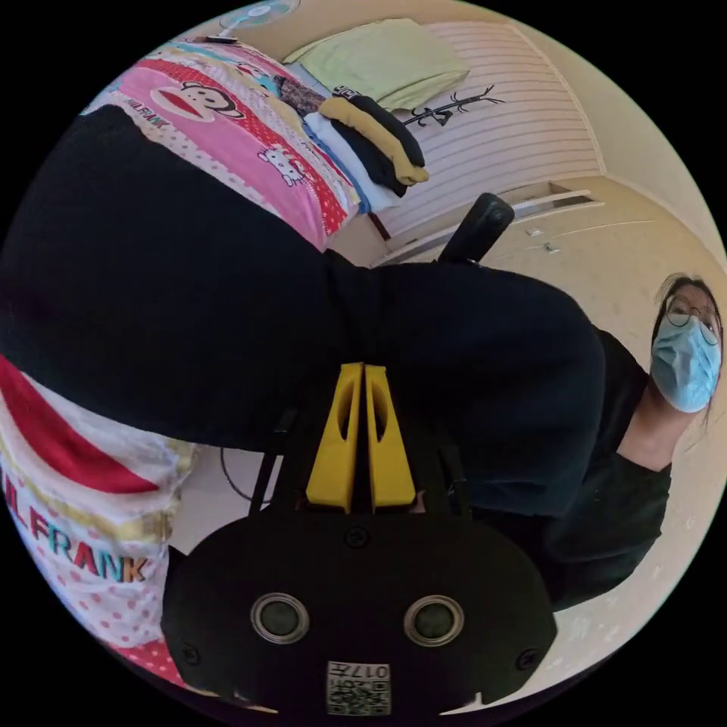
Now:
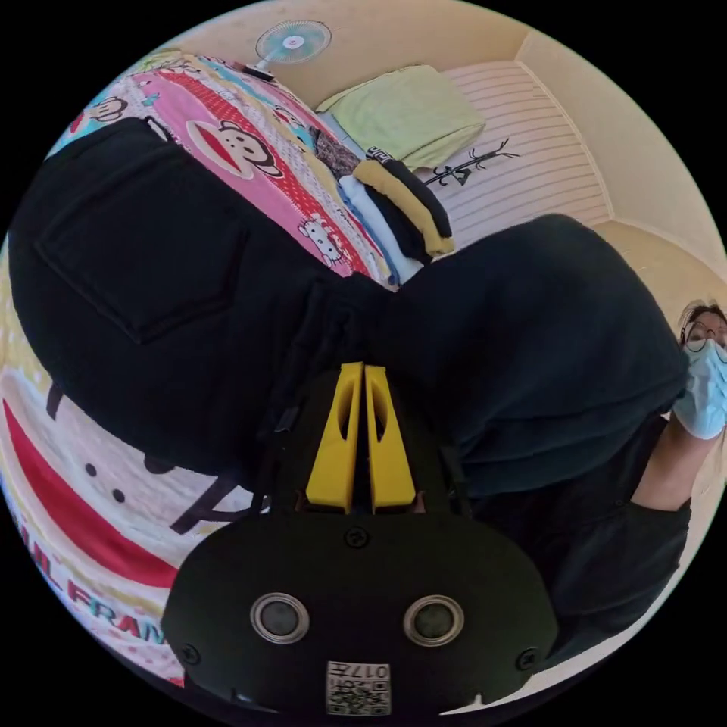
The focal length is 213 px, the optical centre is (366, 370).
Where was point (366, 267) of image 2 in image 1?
[332, 191]
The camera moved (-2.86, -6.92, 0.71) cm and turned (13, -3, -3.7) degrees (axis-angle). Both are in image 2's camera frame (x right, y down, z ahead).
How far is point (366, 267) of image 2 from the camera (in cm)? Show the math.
In image 1: (332, 191)
Lens distortion: too large to triangulate
Depth ≈ 38.7 cm
